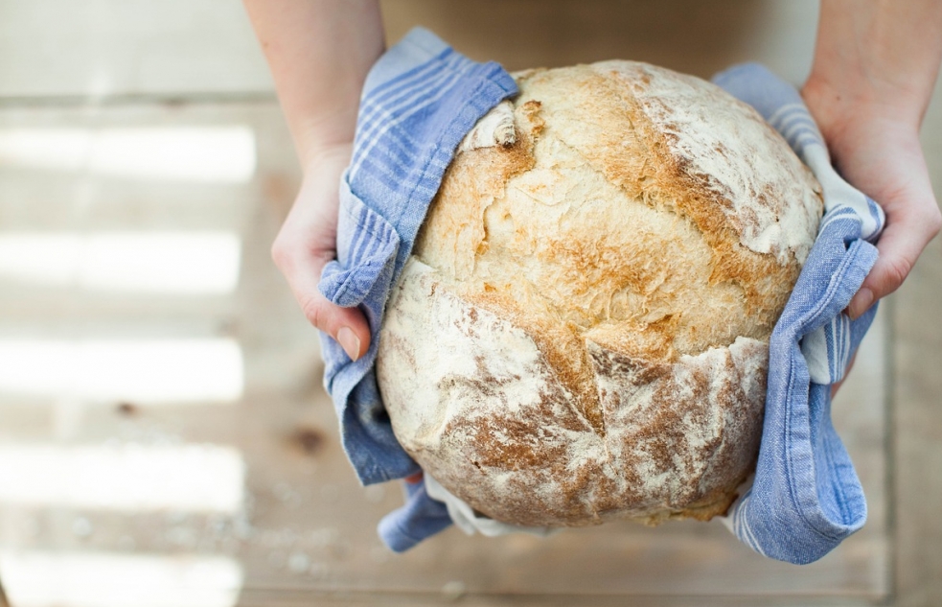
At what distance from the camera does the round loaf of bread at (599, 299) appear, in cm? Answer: From the viewpoint of this photo, the round loaf of bread at (599, 299) is 49.5cm away.
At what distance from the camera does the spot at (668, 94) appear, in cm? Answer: From the viewpoint of this photo, the spot at (668, 94) is 52.7cm away.
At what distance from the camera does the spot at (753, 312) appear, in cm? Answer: From the viewpoint of this photo, the spot at (753, 312) is 51.3cm away.
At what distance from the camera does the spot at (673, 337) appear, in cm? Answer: From the viewpoint of this photo, the spot at (673, 337) is 49.8cm away.
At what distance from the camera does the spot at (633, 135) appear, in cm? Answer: From the viewpoint of this photo, the spot at (633, 135) is 51.0cm away.
